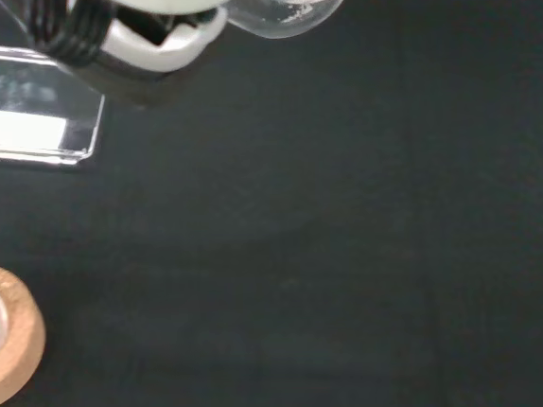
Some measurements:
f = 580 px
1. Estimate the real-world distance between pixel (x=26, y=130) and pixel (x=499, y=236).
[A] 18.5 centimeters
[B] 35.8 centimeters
[B] 35.8 centimeters
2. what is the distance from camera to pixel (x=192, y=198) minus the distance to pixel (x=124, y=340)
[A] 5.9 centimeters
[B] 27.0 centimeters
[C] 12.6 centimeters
[A] 5.9 centimeters
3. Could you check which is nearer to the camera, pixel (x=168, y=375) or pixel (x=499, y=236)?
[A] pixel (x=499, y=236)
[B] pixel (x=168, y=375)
[B] pixel (x=168, y=375)
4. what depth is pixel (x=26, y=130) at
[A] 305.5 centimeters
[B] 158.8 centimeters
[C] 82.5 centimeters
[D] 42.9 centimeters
[D] 42.9 centimeters
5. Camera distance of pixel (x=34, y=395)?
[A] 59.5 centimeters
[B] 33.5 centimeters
[B] 33.5 centimeters
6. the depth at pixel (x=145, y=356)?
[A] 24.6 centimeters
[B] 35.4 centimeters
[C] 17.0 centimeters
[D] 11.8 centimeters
[B] 35.4 centimeters
